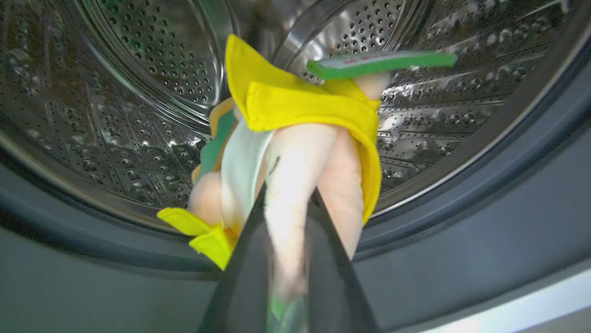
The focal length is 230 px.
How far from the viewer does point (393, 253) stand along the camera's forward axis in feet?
0.568

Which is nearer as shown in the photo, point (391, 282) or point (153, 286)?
point (153, 286)

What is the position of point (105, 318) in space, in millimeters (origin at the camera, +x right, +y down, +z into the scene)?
(-92, 73, 105)

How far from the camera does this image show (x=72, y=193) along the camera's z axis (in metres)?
0.119

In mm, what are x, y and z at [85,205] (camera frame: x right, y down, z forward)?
(-120, 22, 124)

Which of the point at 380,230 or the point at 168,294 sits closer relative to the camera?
the point at 168,294

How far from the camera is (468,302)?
5.38 inches

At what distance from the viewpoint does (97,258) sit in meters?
0.117

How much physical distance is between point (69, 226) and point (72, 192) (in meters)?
0.020

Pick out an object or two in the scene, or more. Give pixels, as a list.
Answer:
- plush laundry [301, 119]
- steel drum [114, 92]

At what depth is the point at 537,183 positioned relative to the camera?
5.05 inches

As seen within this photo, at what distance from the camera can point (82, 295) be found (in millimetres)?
102

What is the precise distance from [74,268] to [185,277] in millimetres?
62

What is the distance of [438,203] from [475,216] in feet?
0.084

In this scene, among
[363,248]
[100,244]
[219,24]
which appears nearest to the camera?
[100,244]

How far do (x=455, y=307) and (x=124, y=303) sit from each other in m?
0.191

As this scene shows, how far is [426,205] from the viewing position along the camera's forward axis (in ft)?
0.589

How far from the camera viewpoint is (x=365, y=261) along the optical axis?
176mm
